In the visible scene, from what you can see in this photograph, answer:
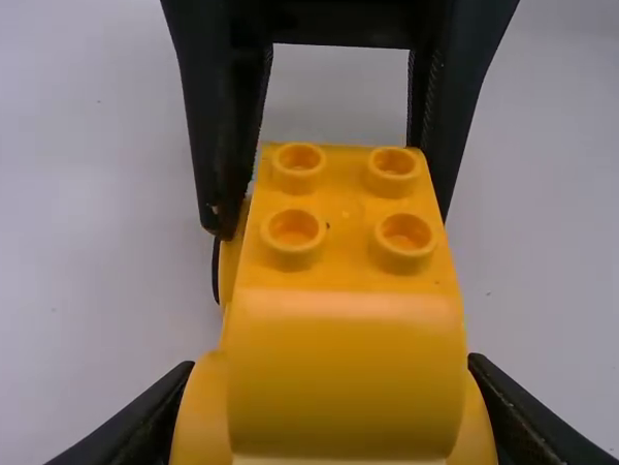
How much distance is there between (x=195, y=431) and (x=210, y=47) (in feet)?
0.23

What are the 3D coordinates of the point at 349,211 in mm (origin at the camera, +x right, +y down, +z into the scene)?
(7, -4, 67)

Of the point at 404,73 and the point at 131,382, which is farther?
the point at 404,73

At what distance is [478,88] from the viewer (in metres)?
0.08

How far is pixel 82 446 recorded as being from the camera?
0.06m

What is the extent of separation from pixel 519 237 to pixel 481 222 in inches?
0.56

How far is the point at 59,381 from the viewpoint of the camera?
10.4cm

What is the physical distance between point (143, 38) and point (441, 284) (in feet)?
0.80

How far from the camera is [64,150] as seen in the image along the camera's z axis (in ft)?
0.54

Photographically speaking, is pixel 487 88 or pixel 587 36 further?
pixel 587 36

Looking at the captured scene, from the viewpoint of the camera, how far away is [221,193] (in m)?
0.09

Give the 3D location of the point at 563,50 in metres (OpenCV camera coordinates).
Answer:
(0.166, -0.119, 0.255)

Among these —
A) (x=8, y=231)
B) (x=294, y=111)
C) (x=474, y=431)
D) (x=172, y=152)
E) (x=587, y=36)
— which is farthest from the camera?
(x=587, y=36)

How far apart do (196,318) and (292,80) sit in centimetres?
14.3

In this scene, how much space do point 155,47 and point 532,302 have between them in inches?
8.97

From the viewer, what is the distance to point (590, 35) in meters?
0.27

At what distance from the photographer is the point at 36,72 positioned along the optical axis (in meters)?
0.20

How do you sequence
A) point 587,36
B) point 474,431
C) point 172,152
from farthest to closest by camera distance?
point 587,36
point 172,152
point 474,431

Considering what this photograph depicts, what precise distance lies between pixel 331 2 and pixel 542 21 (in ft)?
0.82

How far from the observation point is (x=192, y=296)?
122 millimetres

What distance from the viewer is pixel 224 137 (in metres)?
0.09

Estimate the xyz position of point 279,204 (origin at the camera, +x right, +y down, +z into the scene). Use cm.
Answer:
(-0.5, -0.5, 6.7)
